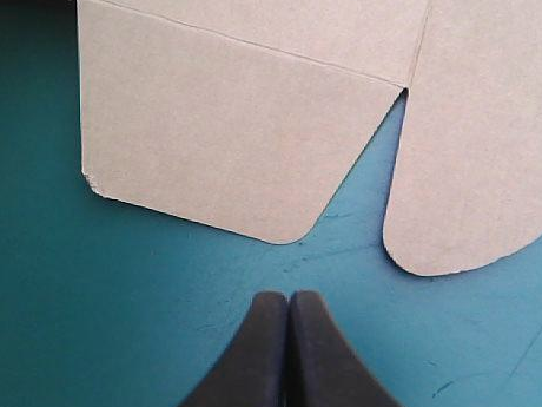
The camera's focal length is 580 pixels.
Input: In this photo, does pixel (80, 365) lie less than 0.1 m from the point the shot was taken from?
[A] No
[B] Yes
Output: A
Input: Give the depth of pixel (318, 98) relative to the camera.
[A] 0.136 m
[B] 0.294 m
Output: B
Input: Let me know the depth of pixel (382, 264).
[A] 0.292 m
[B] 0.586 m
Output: A
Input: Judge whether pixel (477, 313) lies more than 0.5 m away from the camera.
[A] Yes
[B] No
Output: B
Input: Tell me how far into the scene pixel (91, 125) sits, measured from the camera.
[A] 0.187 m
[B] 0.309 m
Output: B
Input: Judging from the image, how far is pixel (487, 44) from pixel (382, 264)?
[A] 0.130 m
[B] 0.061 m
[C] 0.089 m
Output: A
